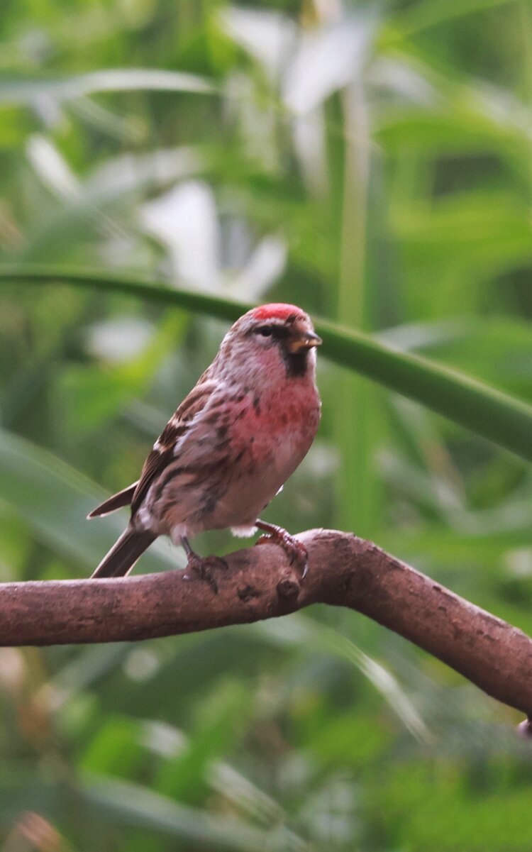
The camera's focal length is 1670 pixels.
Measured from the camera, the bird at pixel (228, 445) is 56.7 cm away.
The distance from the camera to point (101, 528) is 67.0 cm.
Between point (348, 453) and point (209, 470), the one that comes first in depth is point (209, 470).
